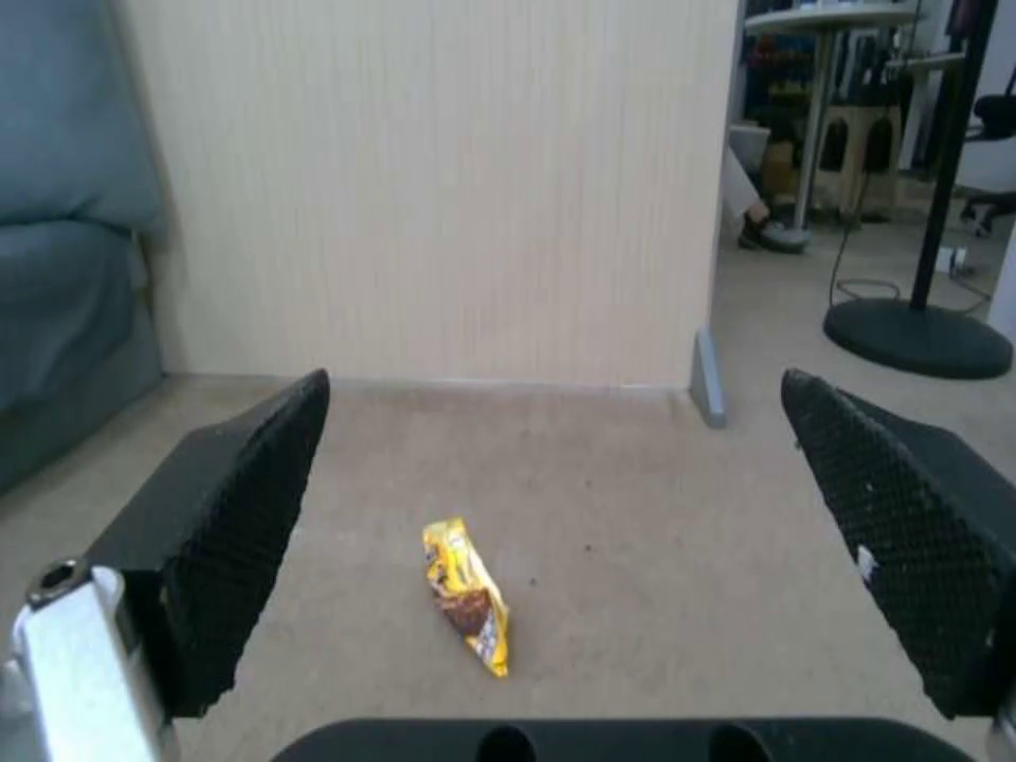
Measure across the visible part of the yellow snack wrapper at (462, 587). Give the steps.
Actual size: about 19.4 cm
Edges: (429, 524), (507, 672)
Size in pixels = sqrt((507 - 429)^2 + (672 - 524)^2) = 167 px
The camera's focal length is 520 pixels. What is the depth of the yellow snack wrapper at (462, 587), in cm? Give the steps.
Distance from the camera = focal length * actual size / size in pixels = 520 * 19.4 / 167 = 60.4 cm
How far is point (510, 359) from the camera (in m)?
1.175
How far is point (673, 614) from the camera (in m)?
0.646
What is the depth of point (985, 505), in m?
0.078
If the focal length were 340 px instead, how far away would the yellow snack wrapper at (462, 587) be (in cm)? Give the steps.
Distance from the camera = focal length * actual size / size in pixels = 340 * 19.4 / 167 = 39.5 cm
